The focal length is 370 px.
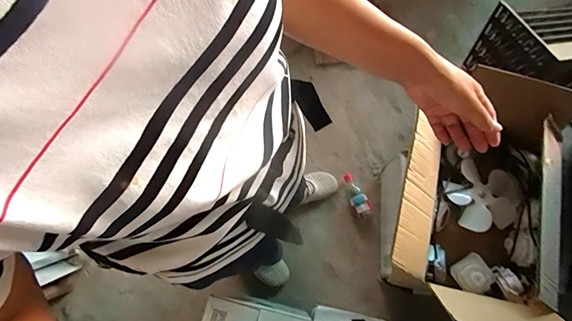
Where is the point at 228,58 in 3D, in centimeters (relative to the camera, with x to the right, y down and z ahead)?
(-3.9, -6.9, 24.8)

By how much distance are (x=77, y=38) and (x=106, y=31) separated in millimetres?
14

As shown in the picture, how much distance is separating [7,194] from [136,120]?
7.4cm

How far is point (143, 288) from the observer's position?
1262 mm

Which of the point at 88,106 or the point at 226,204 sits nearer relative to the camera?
the point at 88,106

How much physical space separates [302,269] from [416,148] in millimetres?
675

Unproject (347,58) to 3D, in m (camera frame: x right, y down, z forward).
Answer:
(0.074, -0.123, 0.438)

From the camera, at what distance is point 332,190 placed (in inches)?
52.33

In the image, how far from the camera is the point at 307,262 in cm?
129.4

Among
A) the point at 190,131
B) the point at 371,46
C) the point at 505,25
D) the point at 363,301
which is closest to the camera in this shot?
the point at 190,131

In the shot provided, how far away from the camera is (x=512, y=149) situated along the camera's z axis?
3.175 feet

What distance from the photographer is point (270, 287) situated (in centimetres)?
126.6

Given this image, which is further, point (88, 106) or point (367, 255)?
point (367, 255)

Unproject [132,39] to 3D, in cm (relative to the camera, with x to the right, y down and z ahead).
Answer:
(-8.3, -6.6, 19.9)

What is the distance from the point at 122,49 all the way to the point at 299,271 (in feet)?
3.885

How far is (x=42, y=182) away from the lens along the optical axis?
19.3 centimetres

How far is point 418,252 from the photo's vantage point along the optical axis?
77.9 cm

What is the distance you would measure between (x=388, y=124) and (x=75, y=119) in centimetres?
136.3

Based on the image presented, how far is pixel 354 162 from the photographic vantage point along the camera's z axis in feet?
4.576

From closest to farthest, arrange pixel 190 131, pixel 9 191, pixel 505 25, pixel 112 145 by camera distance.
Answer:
pixel 9 191 → pixel 112 145 → pixel 190 131 → pixel 505 25

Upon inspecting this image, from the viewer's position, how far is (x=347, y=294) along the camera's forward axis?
122.8 cm

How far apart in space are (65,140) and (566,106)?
1068 mm

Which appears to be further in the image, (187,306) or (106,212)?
(187,306)
